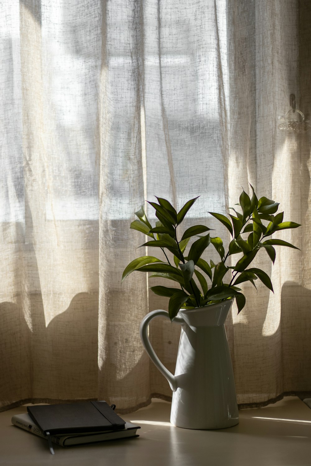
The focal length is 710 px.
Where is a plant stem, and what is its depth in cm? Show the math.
Location: (183, 262)
Edges: (174, 227), (198, 306)
Size in the image = √((198 − 174)² + (306 − 227)²) = 83 px
Actual size ≈ 14.7 cm
Distance from the camera = focal length × actual size / size in the image = 710 × 14.7 / 83 = 125.7 cm
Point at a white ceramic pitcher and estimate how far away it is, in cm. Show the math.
Location: (200, 368)
Edges: (191, 309), (208, 427)
Size in the image = √((208 − 191)² + (427 − 309)²) = 119 px
Actual size ≈ 21.2 cm
Distance from the camera = focal length × actual size / size in the image = 710 × 21.2 / 119 = 126.5 cm
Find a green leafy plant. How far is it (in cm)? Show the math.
Location: (193, 262)
Edges: (122, 276), (299, 225)
Size in the image = √((299 − 122)² + (276 − 225)²) = 184 px
Actual size ≈ 32.8 cm
Distance from the camera = focal length × actual size / size in the image = 710 × 32.8 / 184 = 126.6 cm
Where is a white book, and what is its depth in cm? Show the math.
Location: (75, 437)
Edges: (12, 423), (137, 436)
Size in the image = √((137 − 12)² + (436 − 423)²) = 126 px
Actual size ≈ 21.5 cm
Distance from the camera = focal length × actual size / size in the image = 710 × 21.5 / 126 = 121.2 cm
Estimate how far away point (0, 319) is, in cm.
142.1
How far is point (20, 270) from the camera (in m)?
1.45
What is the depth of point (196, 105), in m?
1.45
